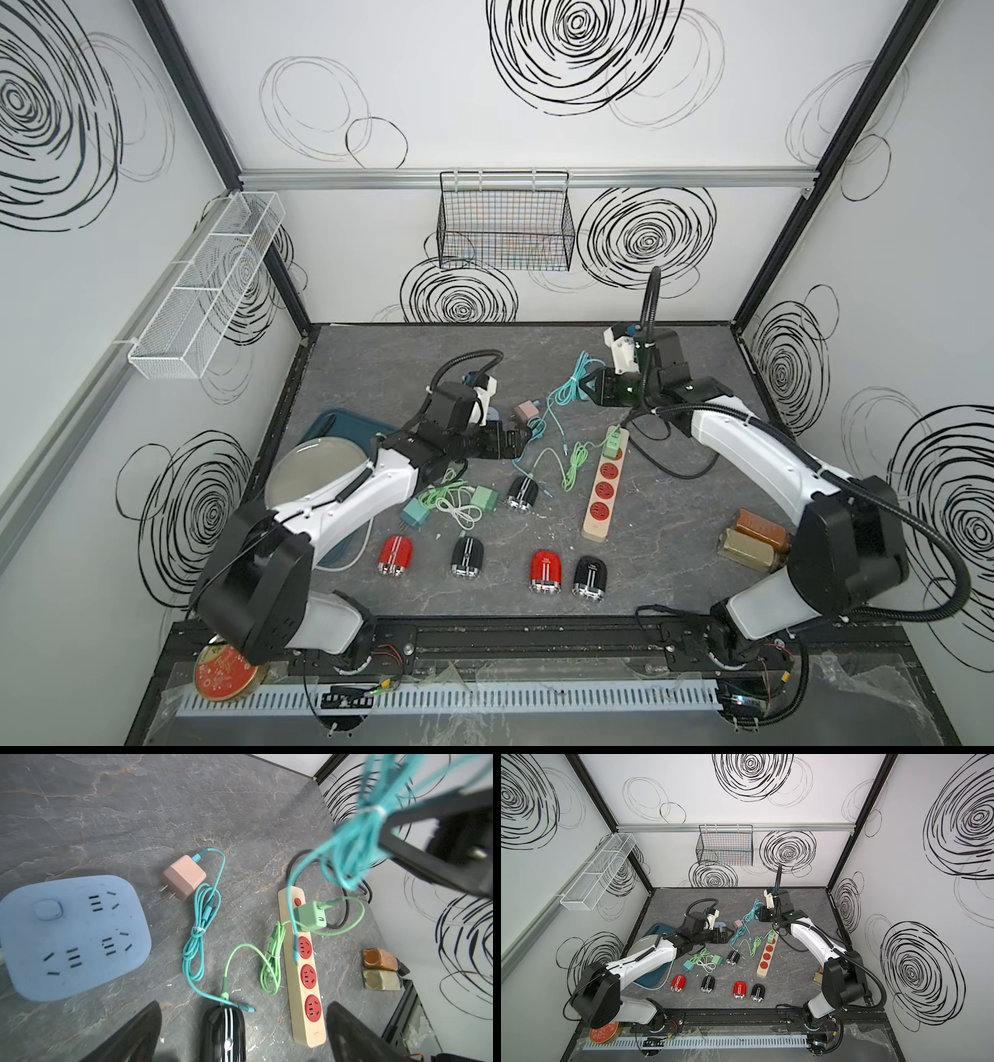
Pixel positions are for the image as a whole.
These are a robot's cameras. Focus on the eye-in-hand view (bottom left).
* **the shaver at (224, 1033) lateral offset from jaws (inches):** left by 0.9
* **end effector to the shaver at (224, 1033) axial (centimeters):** 5.3
